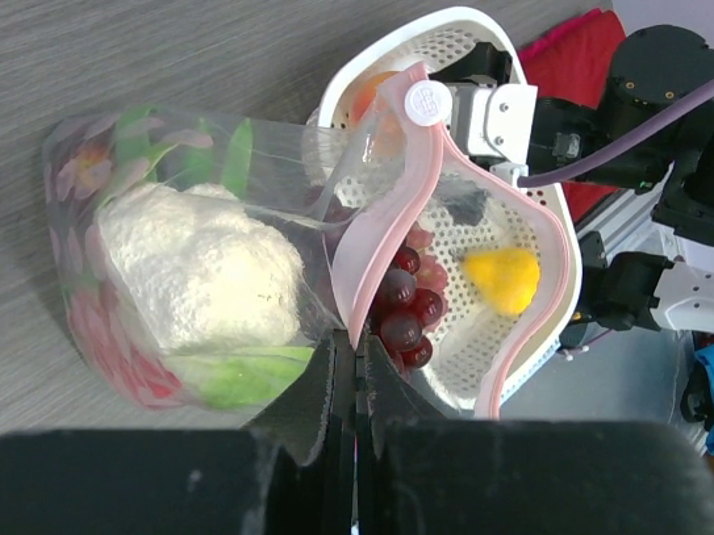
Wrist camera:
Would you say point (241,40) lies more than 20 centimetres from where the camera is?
yes
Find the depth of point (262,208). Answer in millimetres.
Somewhere near 239 millimetres.
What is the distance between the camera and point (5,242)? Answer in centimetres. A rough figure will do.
I'd say 36 centimetres.
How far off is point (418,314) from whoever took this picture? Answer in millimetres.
It's roughly 504 millimetres from the lens.
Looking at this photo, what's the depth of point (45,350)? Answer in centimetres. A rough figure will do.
The depth is 38 centimetres.
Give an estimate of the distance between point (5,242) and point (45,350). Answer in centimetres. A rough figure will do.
~8 centimetres
